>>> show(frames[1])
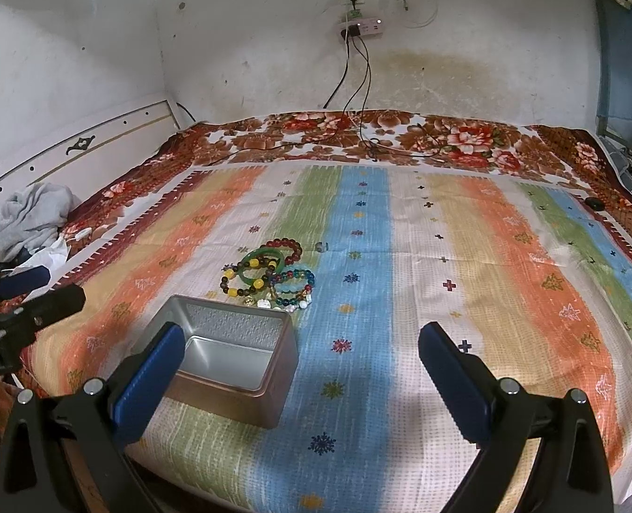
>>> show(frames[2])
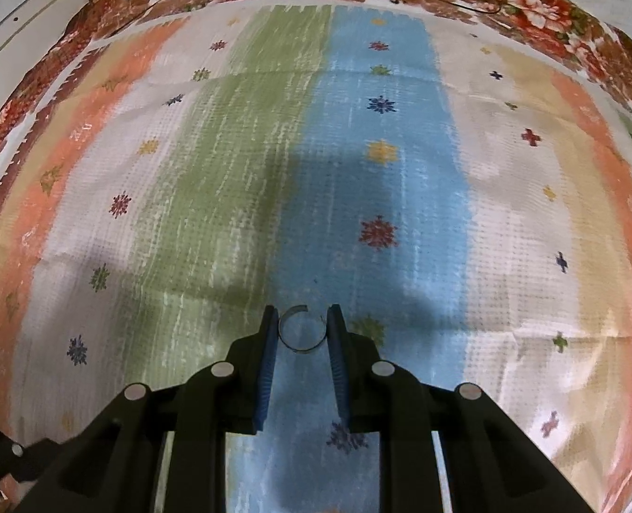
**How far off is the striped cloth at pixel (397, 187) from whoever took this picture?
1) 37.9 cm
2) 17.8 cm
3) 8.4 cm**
2

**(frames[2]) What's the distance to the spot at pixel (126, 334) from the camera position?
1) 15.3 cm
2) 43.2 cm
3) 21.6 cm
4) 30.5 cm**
1

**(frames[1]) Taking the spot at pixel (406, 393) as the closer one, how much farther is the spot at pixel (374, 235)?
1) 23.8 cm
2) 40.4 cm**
1

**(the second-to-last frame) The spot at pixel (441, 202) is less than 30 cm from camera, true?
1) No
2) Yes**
1

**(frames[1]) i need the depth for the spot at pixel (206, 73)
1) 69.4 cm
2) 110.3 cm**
2

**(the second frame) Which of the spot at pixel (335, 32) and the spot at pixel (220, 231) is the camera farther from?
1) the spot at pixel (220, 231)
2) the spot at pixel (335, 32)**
2

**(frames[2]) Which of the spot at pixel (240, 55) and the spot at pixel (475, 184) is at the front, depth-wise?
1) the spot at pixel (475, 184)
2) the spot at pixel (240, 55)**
1

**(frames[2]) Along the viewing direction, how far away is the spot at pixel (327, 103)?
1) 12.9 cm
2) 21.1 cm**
2

